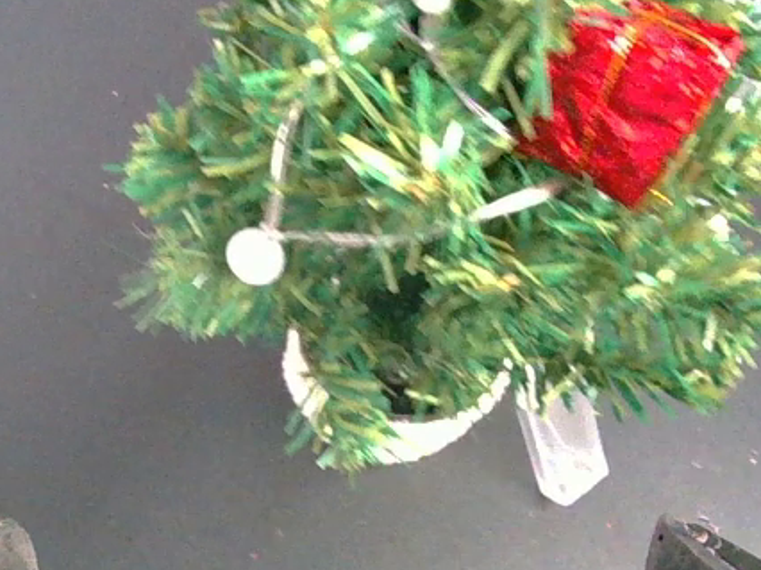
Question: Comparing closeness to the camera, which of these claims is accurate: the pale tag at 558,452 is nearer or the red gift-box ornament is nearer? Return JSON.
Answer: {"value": "the red gift-box ornament is nearer"}

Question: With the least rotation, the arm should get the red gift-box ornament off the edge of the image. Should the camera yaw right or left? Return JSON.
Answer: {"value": "left"}

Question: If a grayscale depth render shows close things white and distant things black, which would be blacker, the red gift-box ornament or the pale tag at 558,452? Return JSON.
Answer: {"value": "the pale tag"}

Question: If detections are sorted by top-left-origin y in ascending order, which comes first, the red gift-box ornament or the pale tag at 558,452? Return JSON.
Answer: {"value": "the red gift-box ornament"}

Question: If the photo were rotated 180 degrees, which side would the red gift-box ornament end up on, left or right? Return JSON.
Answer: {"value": "left"}

